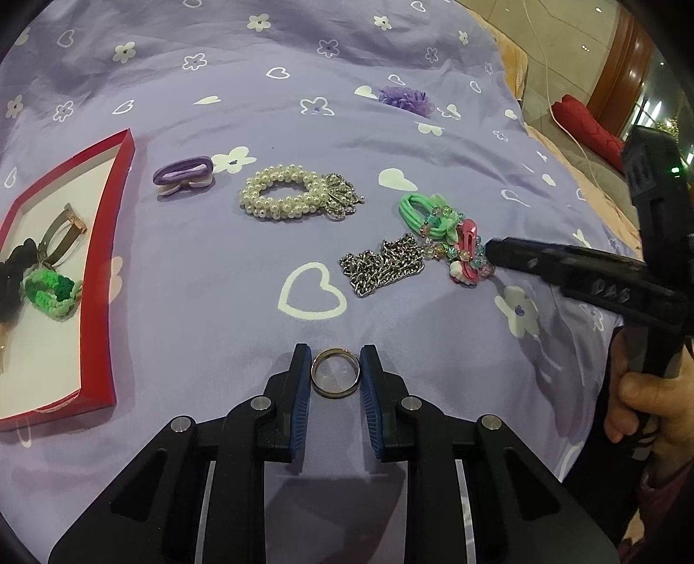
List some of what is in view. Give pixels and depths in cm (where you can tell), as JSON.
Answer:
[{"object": "soft purple bedspread", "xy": [217, 304], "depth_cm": 13.4}, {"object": "ring", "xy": [335, 372]}, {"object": "green woven band", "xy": [50, 293]}]

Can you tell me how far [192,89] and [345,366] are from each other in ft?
1.306

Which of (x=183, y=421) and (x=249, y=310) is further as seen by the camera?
(x=249, y=310)

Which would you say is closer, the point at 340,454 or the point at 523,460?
the point at 523,460

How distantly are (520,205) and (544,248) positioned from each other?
0.146 metres

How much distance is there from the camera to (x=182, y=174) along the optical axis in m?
0.170

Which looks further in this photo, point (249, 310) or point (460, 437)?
point (249, 310)

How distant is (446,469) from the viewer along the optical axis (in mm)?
51

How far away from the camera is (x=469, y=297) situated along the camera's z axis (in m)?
0.154

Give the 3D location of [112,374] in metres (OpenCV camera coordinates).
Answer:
(-0.118, 0.047, 0.100)

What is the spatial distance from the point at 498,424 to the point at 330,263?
0.124m

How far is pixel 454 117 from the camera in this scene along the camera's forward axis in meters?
0.351

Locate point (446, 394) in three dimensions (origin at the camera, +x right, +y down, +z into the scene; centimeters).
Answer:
(5.4, 5.3, 11.4)

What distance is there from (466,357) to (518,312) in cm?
6.0

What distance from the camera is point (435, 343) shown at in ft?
0.437

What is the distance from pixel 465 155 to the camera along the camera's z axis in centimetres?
26.3

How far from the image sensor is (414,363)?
0.125m

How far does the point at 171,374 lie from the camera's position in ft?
0.356
